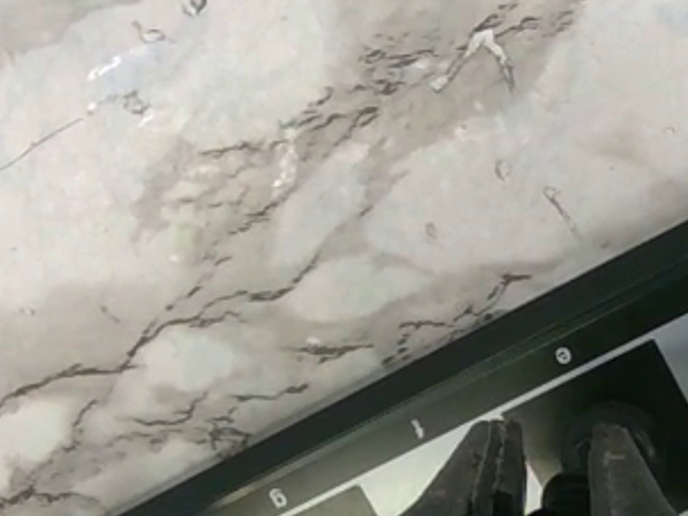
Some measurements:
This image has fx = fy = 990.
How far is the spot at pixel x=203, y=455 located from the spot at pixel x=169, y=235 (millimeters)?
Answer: 47
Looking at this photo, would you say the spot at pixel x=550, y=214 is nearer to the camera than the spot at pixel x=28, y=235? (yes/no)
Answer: Yes.
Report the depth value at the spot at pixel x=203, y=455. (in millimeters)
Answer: 220
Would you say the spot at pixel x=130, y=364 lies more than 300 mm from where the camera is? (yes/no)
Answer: No.
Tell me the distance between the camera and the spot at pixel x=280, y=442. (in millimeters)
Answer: 196
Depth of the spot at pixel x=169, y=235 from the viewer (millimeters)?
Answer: 214
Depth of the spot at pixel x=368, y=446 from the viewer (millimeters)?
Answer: 188
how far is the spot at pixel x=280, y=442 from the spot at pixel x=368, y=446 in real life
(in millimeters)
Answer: 18
